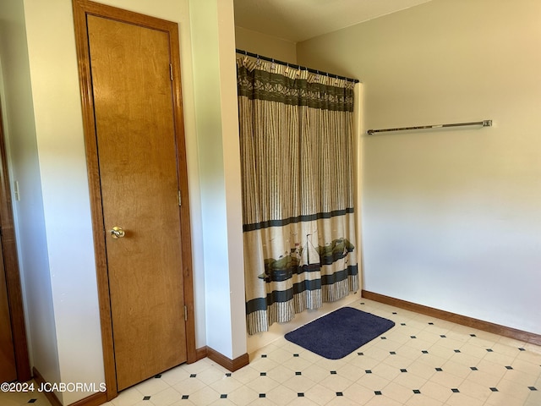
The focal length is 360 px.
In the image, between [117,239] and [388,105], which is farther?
[388,105]

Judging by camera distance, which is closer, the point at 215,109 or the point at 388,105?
the point at 215,109

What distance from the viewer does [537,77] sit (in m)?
2.36

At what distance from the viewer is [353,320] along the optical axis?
297 cm

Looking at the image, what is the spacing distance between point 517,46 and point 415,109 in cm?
75

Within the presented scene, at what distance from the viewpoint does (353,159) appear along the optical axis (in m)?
3.29

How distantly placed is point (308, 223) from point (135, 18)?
1.77 meters

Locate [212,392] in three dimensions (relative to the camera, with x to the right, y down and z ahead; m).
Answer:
(-0.33, 1.09, 2.10)

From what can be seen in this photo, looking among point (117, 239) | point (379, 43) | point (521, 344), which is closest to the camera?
point (117, 239)

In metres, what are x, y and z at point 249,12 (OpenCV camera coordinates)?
(-0.16, -1.50, 2.86)

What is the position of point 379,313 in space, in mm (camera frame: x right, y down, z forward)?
(926, 940, 3102)

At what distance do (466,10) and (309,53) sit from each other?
1.42 meters

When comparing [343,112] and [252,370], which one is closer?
[252,370]

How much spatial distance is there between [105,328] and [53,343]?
0.25 m

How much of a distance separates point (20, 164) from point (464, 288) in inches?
122

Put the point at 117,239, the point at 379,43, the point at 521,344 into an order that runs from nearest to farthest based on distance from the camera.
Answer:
the point at 117,239 → the point at 521,344 → the point at 379,43

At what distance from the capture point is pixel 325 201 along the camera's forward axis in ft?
9.66

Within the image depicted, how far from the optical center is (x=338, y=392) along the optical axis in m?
2.07

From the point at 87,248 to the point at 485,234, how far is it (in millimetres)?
2641

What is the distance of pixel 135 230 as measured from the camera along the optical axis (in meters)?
2.10

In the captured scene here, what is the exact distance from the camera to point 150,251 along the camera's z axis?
217 cm

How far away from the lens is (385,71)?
10.1 ft

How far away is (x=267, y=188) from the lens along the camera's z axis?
2504 mm
